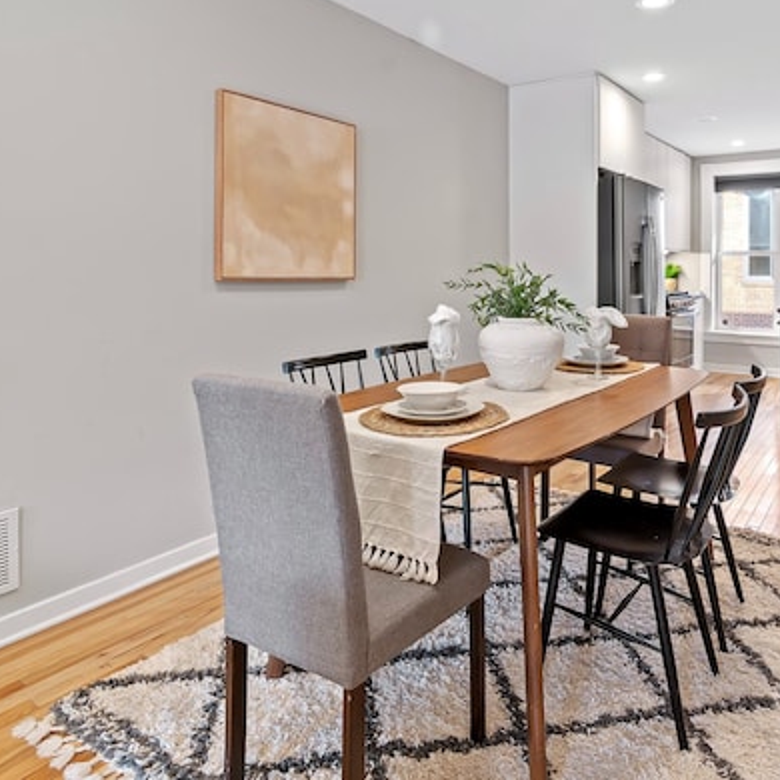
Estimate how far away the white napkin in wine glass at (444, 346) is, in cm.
213.5
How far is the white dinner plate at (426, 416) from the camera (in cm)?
183.3
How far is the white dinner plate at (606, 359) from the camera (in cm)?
273.6
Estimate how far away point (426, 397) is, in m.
1.85
